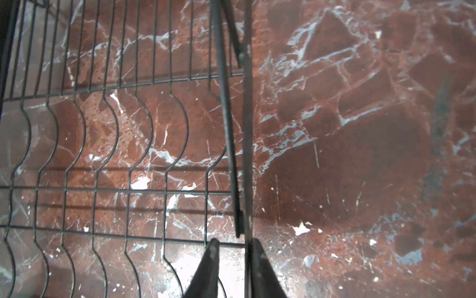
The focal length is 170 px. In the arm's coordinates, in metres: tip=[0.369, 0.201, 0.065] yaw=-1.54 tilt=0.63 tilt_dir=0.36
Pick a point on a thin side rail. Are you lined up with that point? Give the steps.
Thin side rail: pixel (247, 128)
Where the gripper would land if lowered vertically: (247, 220)
Offset right in the picture ≈ 0.000 m
Offset up in the picture ≈ 0.077 m
Picture right, in the arm's axes = (cos(yaw), sin(yaw)) = (cos(-1.54), sin(-1.54)) = (0.031, -1.000)
Picture up, in the arm's axes = (-sin(yaw), cos(yaw)) = (1.000, 0.031)
Move = offset right × picture right + offset up × picture up = 0.000 × (0.031, -1.000) + 0.077 × (1.000, 0.031) = (0.077, 0.002) m
Goal = tip + move = (0.369, 0.201) + (0.077, 0.002) = (0.446, 0.203) m
Length of the move = √(0.077² + 0.002²) = 0.077 m
Lined up (within 0.02 m)? 0.077 ≥ 0.02, so no
